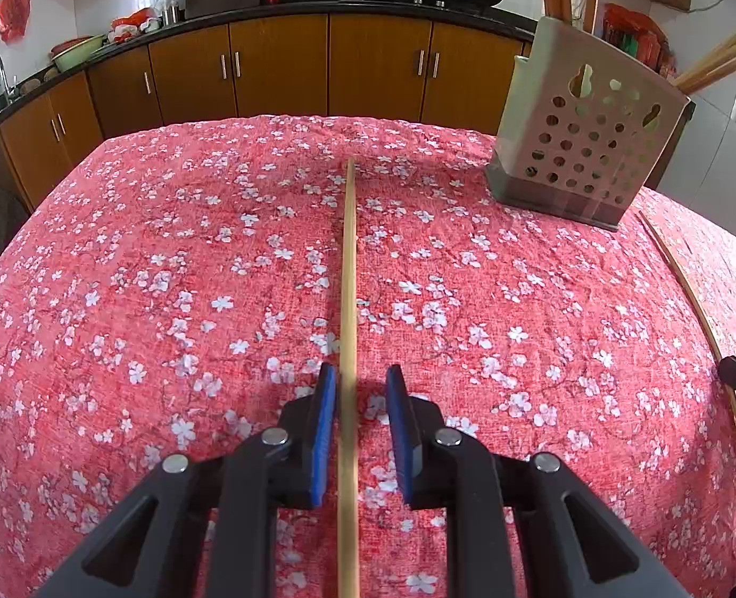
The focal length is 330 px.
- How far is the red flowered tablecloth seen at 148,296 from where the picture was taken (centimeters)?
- Approximately 14.3 cm
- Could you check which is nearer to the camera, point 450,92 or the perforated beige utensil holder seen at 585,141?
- The perforated beige utensil holder seen at 585,141
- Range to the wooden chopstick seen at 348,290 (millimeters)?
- Approximately 152 mm
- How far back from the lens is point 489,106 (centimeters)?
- Approximately 109.4 cm
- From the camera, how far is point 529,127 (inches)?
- Approximately 6.6 in
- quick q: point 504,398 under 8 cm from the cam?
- No
